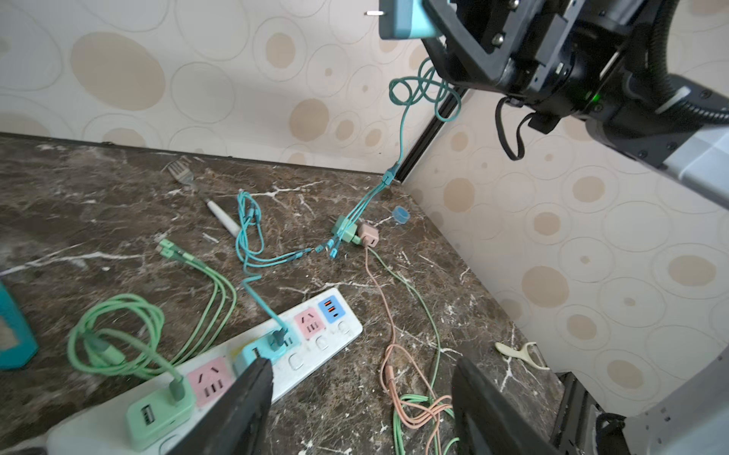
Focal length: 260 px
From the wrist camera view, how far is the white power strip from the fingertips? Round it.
About 10 inches
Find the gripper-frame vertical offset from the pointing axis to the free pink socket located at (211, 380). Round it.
Down by 6 inches
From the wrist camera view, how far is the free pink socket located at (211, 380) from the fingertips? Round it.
About 9 inches
